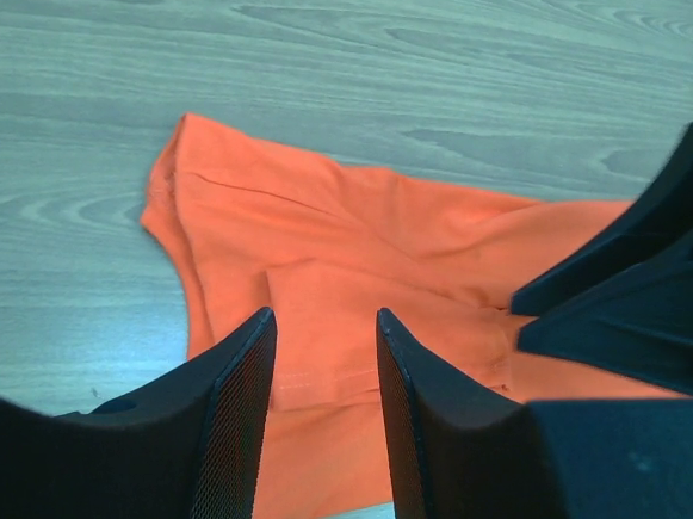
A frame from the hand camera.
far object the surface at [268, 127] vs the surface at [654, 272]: the surface at [268, 127]
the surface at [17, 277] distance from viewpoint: 26 cm
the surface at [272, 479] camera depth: 25 cm
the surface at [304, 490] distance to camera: 26 cm
